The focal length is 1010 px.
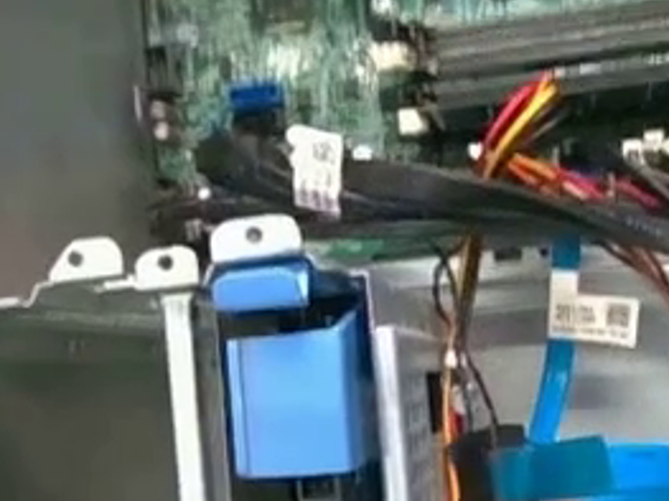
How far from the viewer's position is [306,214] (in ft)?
0.888

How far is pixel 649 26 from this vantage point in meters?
0.311

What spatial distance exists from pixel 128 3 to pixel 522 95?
14.8cm

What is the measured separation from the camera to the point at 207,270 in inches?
7.66

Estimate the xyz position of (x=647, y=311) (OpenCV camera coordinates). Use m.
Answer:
(0.102, 0.020, 0.325)

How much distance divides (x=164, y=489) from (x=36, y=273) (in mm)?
106

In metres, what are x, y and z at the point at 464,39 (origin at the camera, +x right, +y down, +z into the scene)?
(0.041, -0.065, 0.326)

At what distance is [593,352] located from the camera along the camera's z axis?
327mm

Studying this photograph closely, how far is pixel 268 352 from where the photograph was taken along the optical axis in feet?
0.617

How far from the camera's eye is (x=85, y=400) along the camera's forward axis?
0.281 meters

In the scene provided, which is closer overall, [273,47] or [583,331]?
[583,331]

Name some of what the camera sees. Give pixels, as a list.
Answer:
- flat blue wire (606,492)

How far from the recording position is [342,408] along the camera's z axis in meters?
0.184

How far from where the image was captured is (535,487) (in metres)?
0.239

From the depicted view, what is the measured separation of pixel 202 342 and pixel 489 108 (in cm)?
14.3

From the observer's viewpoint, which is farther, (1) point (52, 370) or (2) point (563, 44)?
(2) point (563, 44)

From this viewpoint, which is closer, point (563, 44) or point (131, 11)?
point (563, 44)

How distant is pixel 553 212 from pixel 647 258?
0.042 meters
